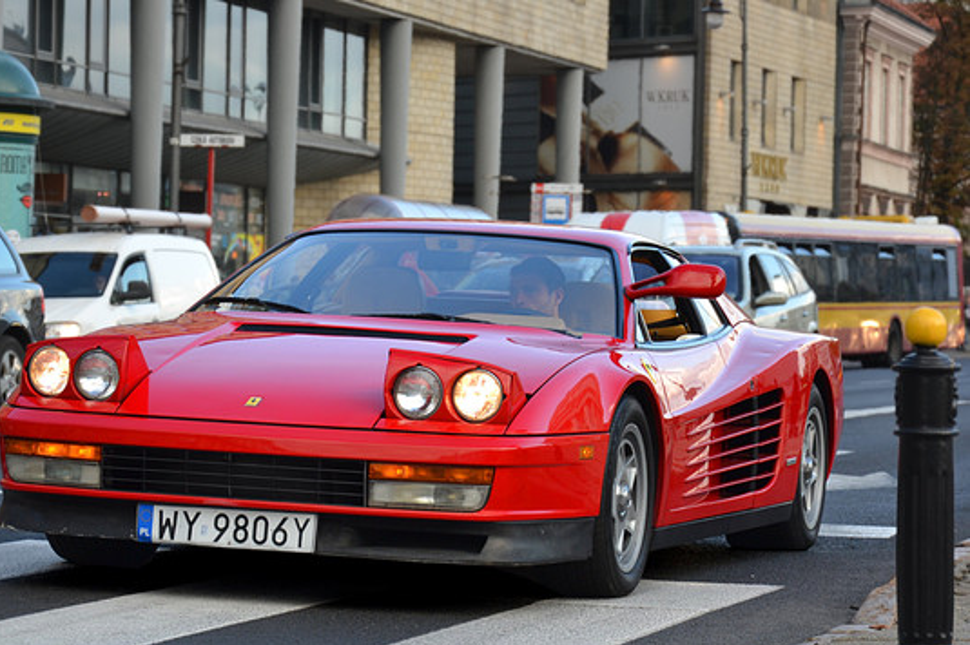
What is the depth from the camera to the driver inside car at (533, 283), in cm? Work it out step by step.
Opposite edges: (537, 256), (537, 315)
Physical span across the view ≈ 21.9 cm
Span in pixels = 315 - 256 = 59 px
Focal length ≈ 2220 px
Distance = focal length × physical span / span in pixels = 2220 × 21.9 / 59 = 824.0 cm
